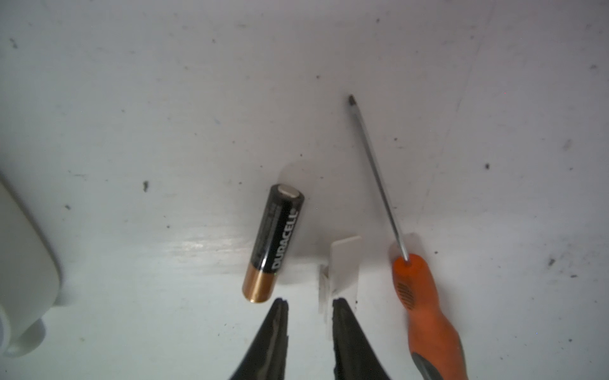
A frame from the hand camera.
the orange-handled screwdriver sideways correction:
right: 6.0 cm
depth at the orange-handled screwdriver:
10.1 cm
Own-frame vertical end effector shift toward the black-and-copper battery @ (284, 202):
up
sideways offset of the black-and-copper battery from fingertips:
left: 0.9 cm
axial distance tip to the black-and-copper battery:
0.6 cm
EE-frame vertical error the orange-handled screwdriver:
down: 1.8 cm
